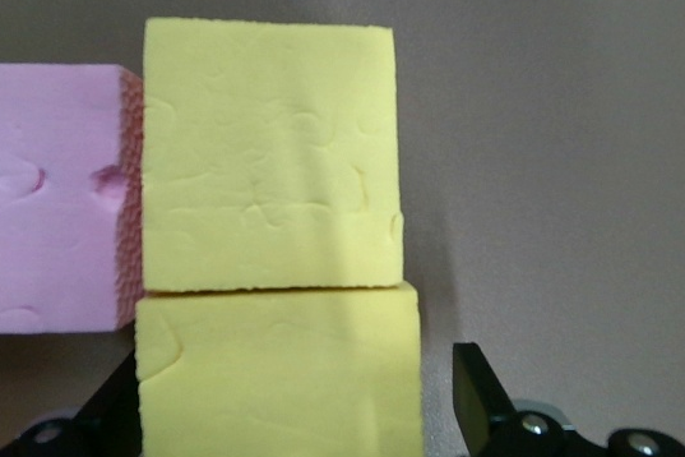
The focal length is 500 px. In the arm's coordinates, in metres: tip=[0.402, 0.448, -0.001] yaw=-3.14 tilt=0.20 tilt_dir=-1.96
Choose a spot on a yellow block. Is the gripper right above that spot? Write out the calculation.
Yellow block: pixel (268, 383)
Spot straight below the gripper: (308, 351)
Gap right in the picture: about -0.010 m
Gap up in the picture: about 0.008 m, after correcting for the viewing angle (in raw pixels, the point is below the landing spot)
Picture right, in the arm's axes = (cos(yaw), sin(yaw)) = (cos(-3.14), sin(-3.14)) = (-1.000, -0.002)
Picture up, in the arm's axes = (-sin(yaw), cos(yaw)) = (0.002, -1.000)
Move = gap right * picture right + gap up * picture up = -0.010 * (-1.000, -0.002) + 0.008 * (0.002, -1.000) = (0.010, -0.008) m
New position = tip + move = (0.402, 0.448) + (0.010, -0.008) = (0.412, 0.440) m
Distance to move = sqrt(0.010^2 + (-0.008)^2) = 0.013 m
Lined up (within 0.02 m)? 0.013 < 0.02, so yes
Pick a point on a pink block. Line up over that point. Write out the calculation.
Pink block: pixel (36, 144)
Spot straight below the gripper: (308, 351)
Gap right in the picture: about -0.060 m
Gap up in the picture: about 0.062 m
Picture right, in the arm's axes = (cos(yaw), sin(yaw)) = (cos(-3.14), sin(-3.14)) = (-1.000, -0.002)
Picture up, in the arm's axes = (-sin(yaw), cos(yaw)) = (0.002, -1.000)
Move = gap right * picture right + gap up * picture up = -0.060 * (-1.000, -0.002) + 0.062 * (0.002, -1.000) = (0.060, -0.062) m
New position = tip + move = (0.402, 0.448) + (0.060, -0.062) = (0.462, 0.386) m
Distance to move = sqrt(0.060^2 + (-0.062)^2) = 0.086 m
Lined up before the move (within 0.02 m)? 0.086 >= 0.02, so no
